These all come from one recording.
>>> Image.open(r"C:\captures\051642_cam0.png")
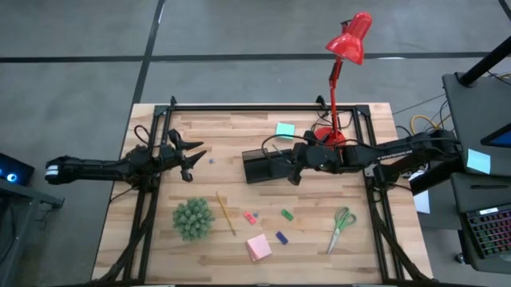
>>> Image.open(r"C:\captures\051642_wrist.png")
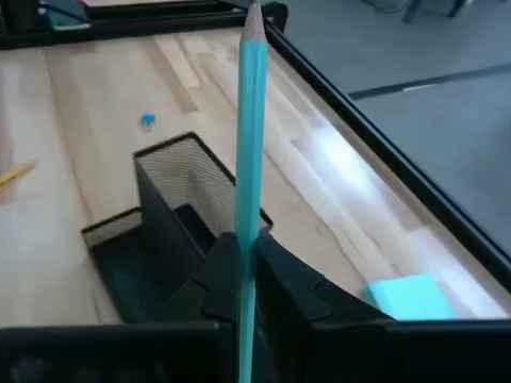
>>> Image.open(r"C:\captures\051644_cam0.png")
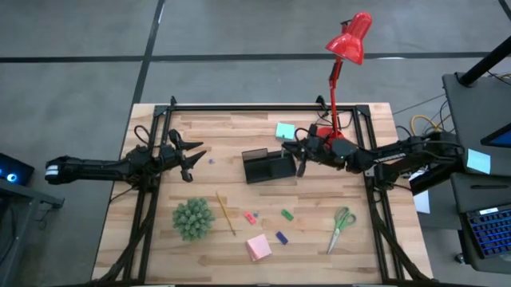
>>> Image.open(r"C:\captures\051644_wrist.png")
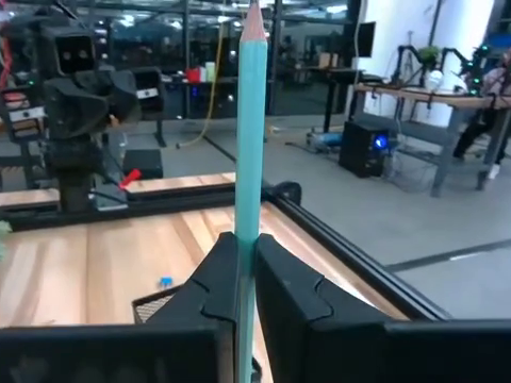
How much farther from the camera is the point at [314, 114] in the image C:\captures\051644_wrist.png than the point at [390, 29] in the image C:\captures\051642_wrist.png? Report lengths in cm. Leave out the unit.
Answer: 256.9
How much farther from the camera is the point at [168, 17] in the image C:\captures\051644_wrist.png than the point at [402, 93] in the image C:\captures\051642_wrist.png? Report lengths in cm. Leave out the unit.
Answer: 178.2
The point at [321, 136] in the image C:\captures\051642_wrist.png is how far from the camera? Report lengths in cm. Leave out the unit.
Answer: 45.8
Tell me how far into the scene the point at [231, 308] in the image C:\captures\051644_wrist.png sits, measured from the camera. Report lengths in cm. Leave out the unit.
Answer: 6.2
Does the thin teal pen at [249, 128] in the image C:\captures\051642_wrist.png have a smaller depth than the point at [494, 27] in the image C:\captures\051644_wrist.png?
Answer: Yes
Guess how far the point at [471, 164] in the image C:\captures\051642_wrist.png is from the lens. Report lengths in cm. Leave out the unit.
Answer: 190.8
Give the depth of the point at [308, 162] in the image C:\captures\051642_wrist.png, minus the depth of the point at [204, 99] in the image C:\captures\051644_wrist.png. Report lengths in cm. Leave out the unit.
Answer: -423.6
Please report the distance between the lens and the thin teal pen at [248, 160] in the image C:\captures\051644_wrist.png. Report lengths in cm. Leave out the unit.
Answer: 9.4
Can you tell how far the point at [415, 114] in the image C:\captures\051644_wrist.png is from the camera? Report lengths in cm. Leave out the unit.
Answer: 375.7
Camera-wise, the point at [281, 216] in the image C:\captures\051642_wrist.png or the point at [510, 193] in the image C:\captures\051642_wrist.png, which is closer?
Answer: point at [281, 216] in the image C:\captures\051642_wrist.png
